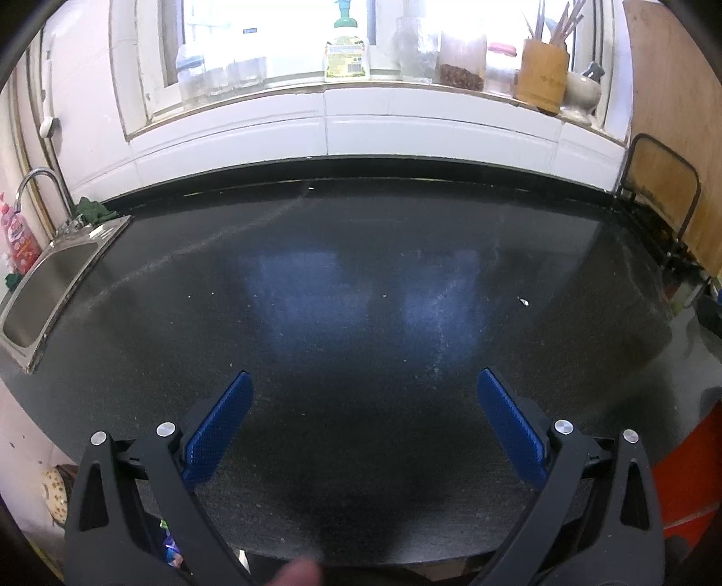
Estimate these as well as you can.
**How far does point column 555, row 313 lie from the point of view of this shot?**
About 0.243 m.

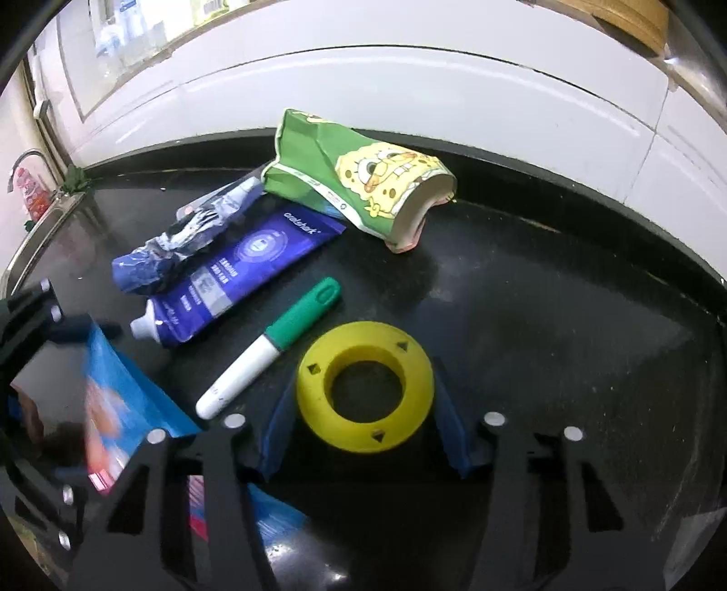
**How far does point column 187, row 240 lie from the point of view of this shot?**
About 0.157 m.

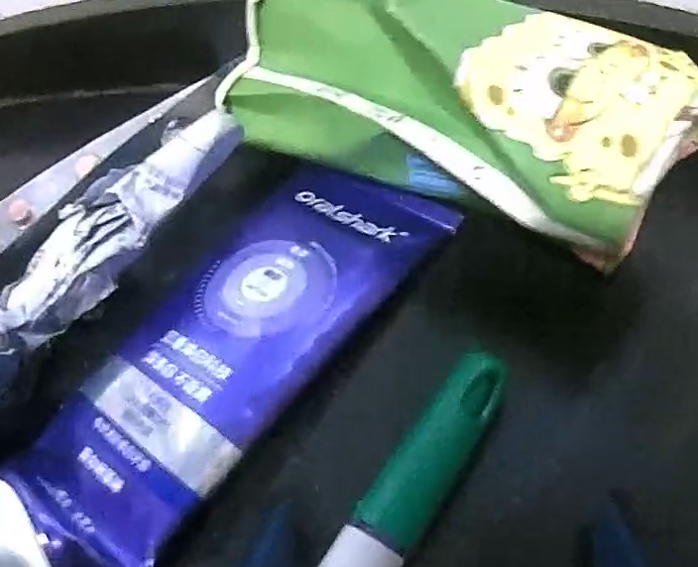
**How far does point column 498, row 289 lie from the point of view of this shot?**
About 0.154 m.

